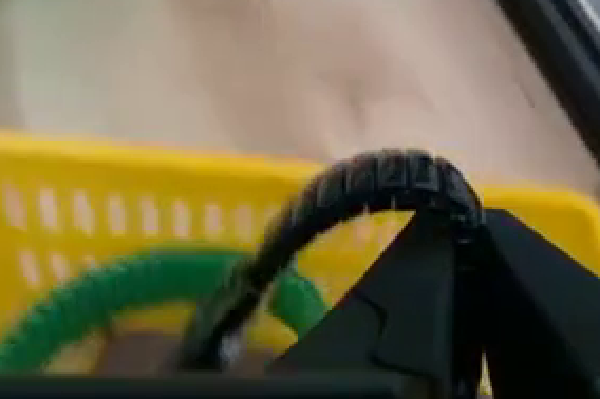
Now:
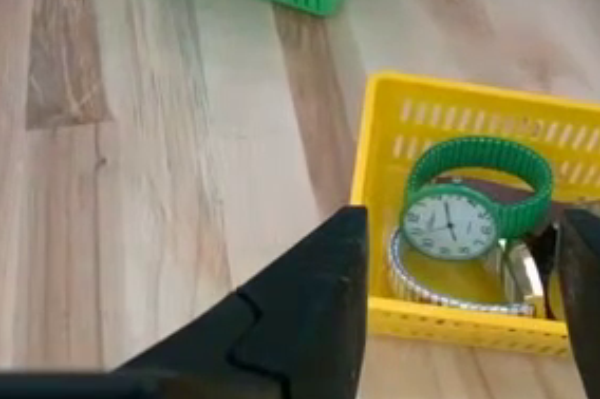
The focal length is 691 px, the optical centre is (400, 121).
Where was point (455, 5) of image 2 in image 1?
out of view
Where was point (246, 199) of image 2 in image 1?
out of view
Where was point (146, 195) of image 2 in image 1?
out of view
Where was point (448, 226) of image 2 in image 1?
out of view
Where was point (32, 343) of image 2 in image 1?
out of view
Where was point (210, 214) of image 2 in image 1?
out of view
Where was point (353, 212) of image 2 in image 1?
on the gripper
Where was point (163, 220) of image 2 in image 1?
out of view
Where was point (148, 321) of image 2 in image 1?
out of view
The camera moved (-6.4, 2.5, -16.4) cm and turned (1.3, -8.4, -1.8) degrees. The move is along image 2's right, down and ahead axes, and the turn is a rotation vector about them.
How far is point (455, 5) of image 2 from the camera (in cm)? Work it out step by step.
Same point in image 1: out of view, so can't triangulate
Depth: about 43.5 cm
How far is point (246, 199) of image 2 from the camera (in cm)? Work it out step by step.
Same point in image 1: out of view, so can't triangulate
Depth: about 32.9 cm
